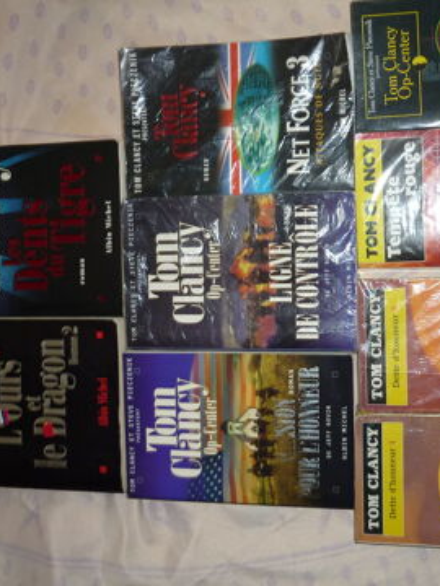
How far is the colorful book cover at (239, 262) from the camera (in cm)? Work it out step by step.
Opposite edges: (123, 269), (356, 267)
Real span ≈ 20.9 cm
Span in the image = sqrt((356 - 123)^2 + (269 - 267)^2) = 233 px
Focal length ≈ 740 px
Distance = focal length * real span / span in the image = 740 * 20.9 / 233 = 66.4 cm
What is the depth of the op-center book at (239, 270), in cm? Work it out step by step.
Opposite edges: (124, 270), (356, 270)
Real span ≈ 20.8 cm
Span in the image = 356 - 124 = 232 px
Distance = focal length * real span / span in the image = 740 * 20.8 / 232 = 66.3 cm
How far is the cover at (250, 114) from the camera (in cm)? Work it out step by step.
Opposite edges: (122, 114), (353, 114)
Real span ≈ 20.6 cm
Span in the image = 353 - 122 = 231 px
Distance = focal length * real span / span in the image = 740 * 20.6 / 231 = 66.0 cm
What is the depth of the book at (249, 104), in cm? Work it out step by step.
Opposite edges: (122, 115), (352, 115)
Real span ≈ 20.5 cm
Span in the image = 352 - 122 = 230 px
Distance = focal length * real span / span in the image = 740 * 20.5 / 230 = 66.0 cm
